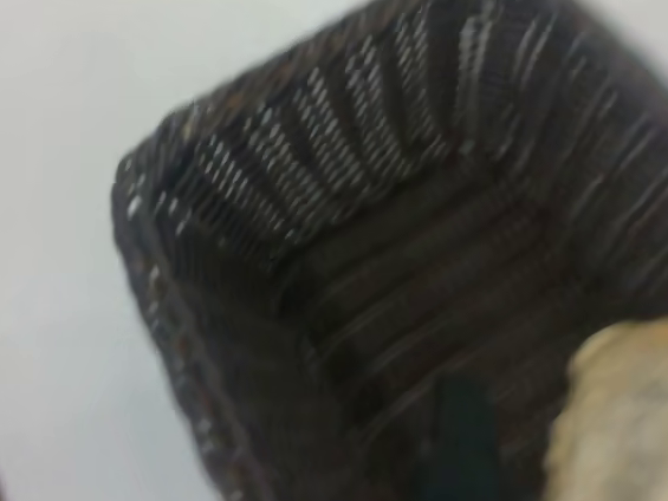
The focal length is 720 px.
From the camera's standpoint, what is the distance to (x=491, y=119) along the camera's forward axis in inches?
13.37

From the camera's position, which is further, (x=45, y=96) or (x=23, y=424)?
(x=45, y=96)

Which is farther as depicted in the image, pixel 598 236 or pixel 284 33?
pixel 284 33

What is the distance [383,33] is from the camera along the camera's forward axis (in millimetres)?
285

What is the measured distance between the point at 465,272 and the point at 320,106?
108 millimetres

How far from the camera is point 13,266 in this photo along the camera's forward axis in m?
0.39

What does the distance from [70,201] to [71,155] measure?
30 mm

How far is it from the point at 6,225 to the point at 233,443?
0.774ft

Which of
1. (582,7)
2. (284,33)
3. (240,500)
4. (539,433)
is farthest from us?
(284,33)

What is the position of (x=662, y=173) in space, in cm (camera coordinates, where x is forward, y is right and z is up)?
(26.3, 12.0, 2.8)

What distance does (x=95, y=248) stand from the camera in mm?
386

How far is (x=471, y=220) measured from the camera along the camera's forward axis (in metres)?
0.35

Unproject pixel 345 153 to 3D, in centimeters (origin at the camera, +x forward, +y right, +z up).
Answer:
(32.9, 0.5, 4.5)

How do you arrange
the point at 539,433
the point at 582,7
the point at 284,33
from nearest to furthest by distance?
the point at 582,7 < the point at 539,433 < the point at 284,33

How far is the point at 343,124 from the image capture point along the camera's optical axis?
0.31 m

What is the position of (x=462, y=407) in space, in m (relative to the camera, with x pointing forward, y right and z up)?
(0.111, 0.020, -0.024)

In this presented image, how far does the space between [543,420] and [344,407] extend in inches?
3.43

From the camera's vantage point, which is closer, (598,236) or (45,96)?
(598,236)

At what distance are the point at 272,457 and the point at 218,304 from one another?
0.07 m

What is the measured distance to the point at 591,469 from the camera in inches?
10.03

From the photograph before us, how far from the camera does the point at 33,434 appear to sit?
1.141ft

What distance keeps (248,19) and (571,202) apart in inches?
9.03

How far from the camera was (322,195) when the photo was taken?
1.120ft
